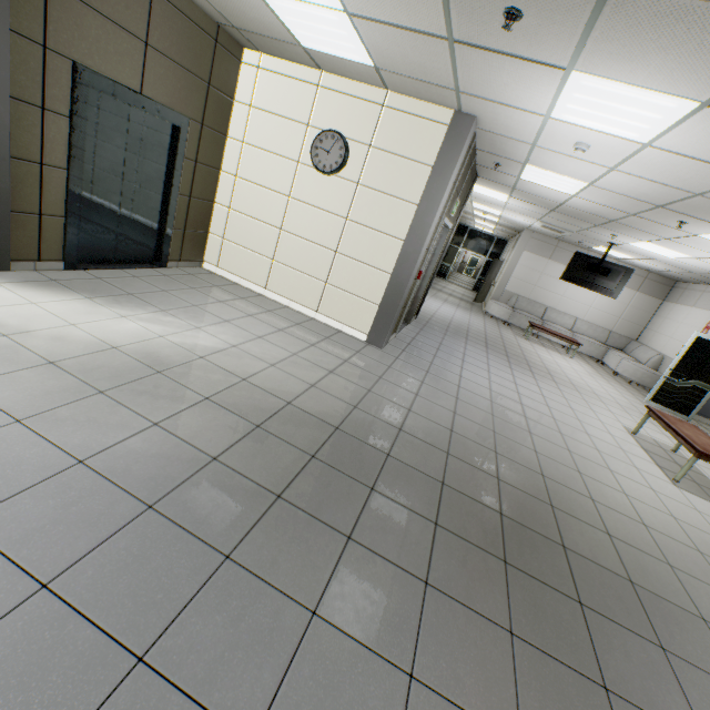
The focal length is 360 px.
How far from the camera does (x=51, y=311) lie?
3.28 meters

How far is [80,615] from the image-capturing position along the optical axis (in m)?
1.38

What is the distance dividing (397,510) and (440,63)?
411 centimetres

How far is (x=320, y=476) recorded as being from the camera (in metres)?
2.53

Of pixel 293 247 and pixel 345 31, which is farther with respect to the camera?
pixel 293 247

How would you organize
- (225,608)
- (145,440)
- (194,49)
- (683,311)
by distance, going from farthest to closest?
(683,311), (194,49), (145,440), (225,608)

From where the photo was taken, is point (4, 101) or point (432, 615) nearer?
point (432, 615)

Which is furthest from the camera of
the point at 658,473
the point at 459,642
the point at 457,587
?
the point at 658,473

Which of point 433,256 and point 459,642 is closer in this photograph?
point 459,642

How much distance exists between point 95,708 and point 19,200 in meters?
4.36

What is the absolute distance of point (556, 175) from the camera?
18.2 feet

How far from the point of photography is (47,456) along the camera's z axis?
1938 mm

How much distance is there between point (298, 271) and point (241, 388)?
3027mm

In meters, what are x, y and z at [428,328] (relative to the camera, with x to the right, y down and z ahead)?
(1.67, -0.59, 8.02)

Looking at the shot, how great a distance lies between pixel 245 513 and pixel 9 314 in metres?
2.79

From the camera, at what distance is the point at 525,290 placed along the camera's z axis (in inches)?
519

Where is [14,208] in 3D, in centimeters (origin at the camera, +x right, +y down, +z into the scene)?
(-337, -146, 352)

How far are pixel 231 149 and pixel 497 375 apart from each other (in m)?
5.88

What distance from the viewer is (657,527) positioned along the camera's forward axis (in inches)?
138

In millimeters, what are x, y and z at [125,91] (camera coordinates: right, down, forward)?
(-2551, -2934, 3953)

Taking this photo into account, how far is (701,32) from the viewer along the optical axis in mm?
2033

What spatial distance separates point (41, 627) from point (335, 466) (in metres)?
1.71

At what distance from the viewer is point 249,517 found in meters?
2.03
